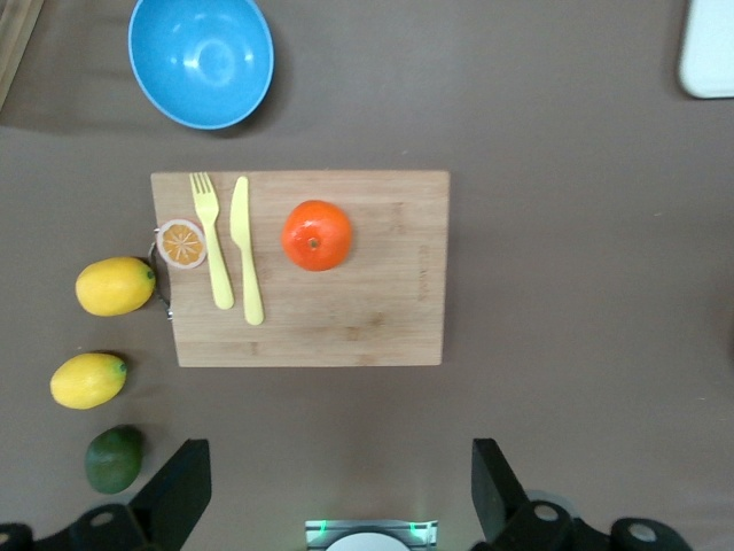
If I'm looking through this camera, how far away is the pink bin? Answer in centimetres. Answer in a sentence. I don't see the pink bin anywhere in the frame.
In this picture, how far from the camera is the green fruit? Answer in centimetres. Answer in a sentence. The camera sees the green fruit at a depth of 55.4 cm.
Report the depth value at the surface at (315, 199). Answer in centimetres. Answer in a sentence. In camera coordinates, the surface at (315, 199) has a depth of 49.9 cm.
Quick one: depth of the surface at (82, 136)? Answer in centimetres. Answer in a sentence. The camera sees the surface at (82, 136) at a depth of 48.7 cm.
